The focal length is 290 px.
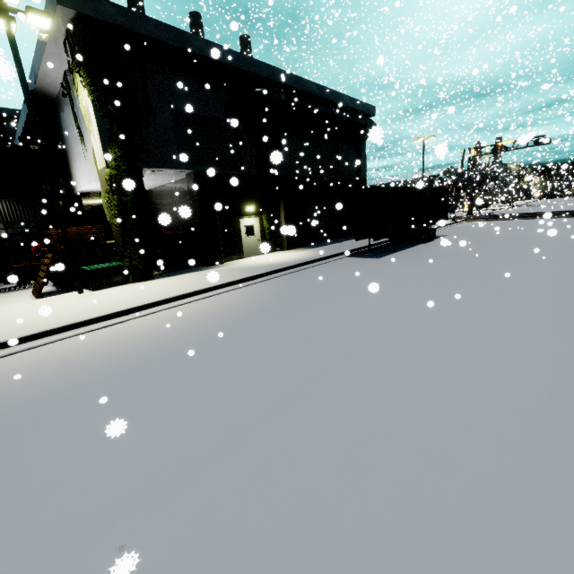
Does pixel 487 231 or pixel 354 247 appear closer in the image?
pixel 354 247

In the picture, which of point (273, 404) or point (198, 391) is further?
point (198, 391)

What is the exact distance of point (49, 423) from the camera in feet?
13.6

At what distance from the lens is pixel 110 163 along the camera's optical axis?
38.7 ft

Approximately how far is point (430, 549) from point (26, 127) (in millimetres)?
29612

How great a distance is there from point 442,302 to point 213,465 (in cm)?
688

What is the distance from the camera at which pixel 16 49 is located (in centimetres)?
968

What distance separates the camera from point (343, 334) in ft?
20.4

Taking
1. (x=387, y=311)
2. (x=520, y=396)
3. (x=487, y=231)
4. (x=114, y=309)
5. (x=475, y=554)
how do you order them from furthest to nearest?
(x=487, y=231)
(x=114, y=309)
(x=387, y=311)
(x=520, y=396)
(x=475, y=554)

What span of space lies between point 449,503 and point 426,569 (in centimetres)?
62

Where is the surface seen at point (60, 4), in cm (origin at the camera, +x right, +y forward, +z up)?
(-768, 973, 957)

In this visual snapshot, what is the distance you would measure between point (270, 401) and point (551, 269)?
11.3 metres

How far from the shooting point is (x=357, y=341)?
5.86 m

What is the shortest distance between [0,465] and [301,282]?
9.07 m

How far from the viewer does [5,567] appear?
7.78 ft

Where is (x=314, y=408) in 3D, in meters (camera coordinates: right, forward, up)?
(0.38, 3.95, -1.67)

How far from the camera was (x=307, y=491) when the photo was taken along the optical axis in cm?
279

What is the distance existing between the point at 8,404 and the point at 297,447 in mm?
4907

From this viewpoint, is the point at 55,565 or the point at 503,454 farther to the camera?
the point at 503,454

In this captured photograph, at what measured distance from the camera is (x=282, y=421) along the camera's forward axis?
12.3 ft

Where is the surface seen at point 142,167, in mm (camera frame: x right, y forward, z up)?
(-6391, 12664, 5283)

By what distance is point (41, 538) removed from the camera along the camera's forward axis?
8.45ft

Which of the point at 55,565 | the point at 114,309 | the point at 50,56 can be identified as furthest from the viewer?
the point at 50,56
